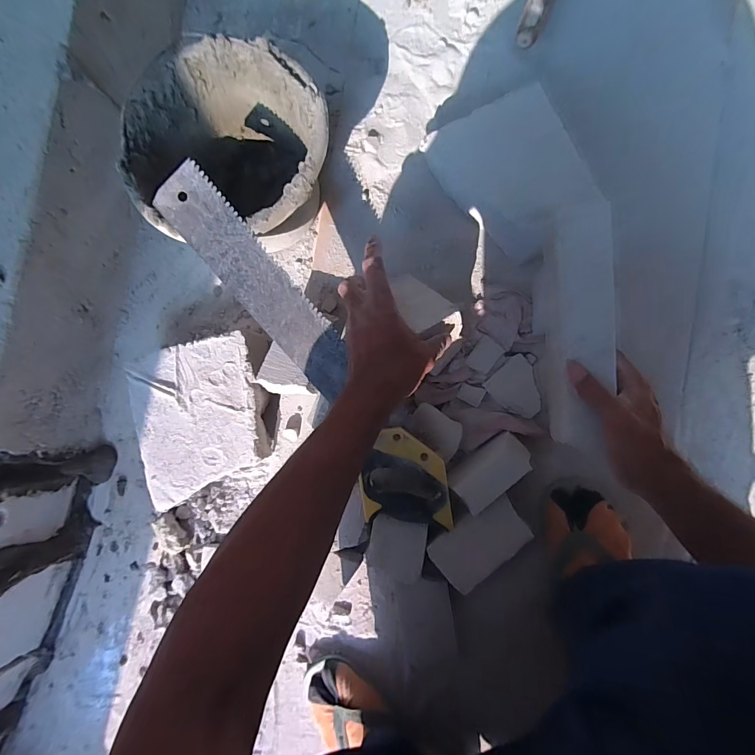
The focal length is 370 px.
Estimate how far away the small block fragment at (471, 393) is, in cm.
51.4
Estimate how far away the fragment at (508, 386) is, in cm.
50.8
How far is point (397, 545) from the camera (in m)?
0.484
